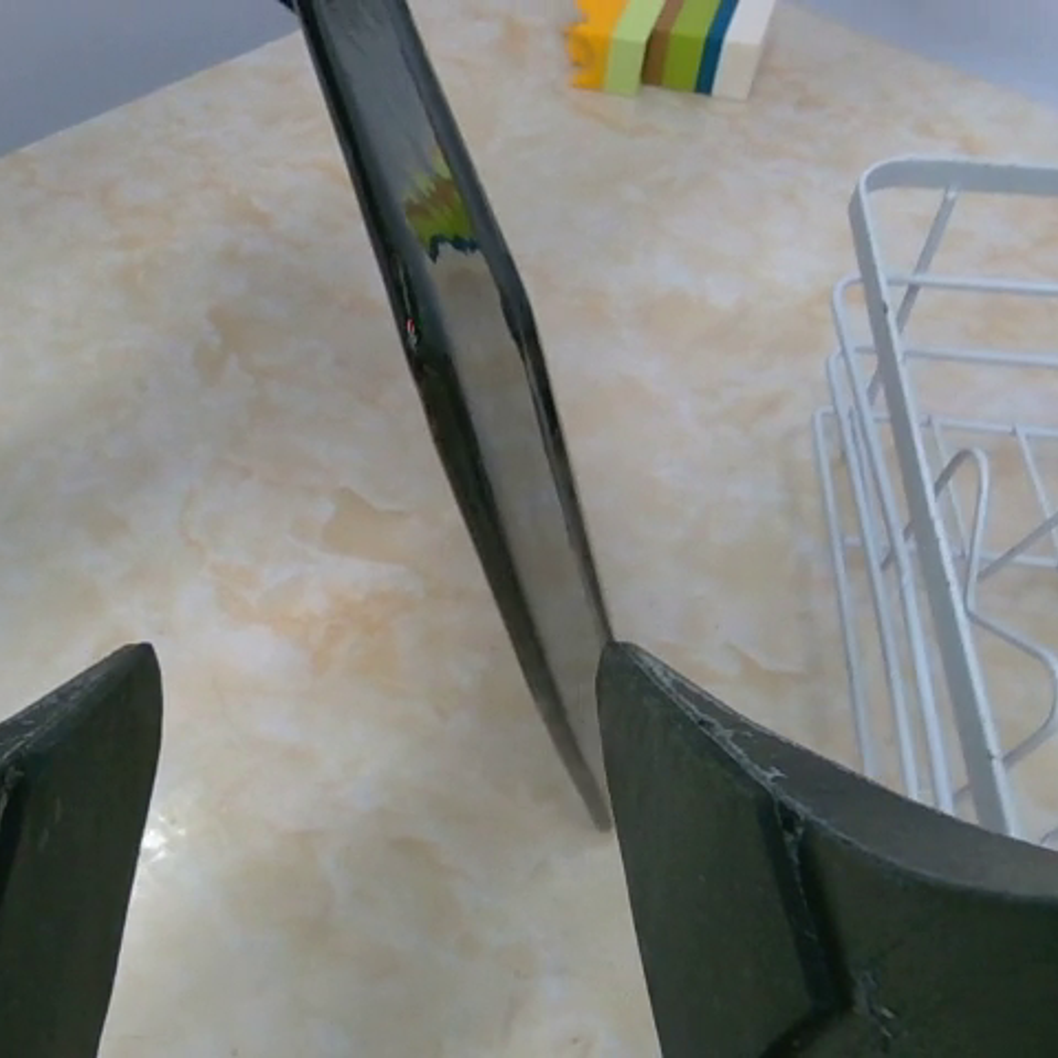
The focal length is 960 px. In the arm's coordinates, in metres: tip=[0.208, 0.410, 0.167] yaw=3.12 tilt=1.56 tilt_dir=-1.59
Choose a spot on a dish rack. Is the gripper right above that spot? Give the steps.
Dish rack: pixel (1039, 384)
Spot straight below the gripper: (398, 955)
Offset right in the picture ~ 0.264 m
Offset up in the picture ~ 0.219 m
Picture right, in the arm's axes = (cos(yaw), sin(yaw)) = (cos(3.12), sin(3.12)) = (-1.000, 0.022)
Picture up, in the arm's axes = (-sin(yaw), cos(yaw)) = (-0.022, -1.000)
Move = offset right * picture right + offset up * picture up = 0.264 * (-1.000, 0.022) + 0.219 * (-0.022, -1.000) = (-0.269, -0.213) m
Target = tip + move = (0.208, 0.410) + (-0.269, -0.213) = (-0.061, 0.197) m
Length of the move = sqrt((-0.269)**2 + (-0.213)**2) = 0.343 m
Lined up (within 0.02 m)? 0.343 >= 0.02, so no
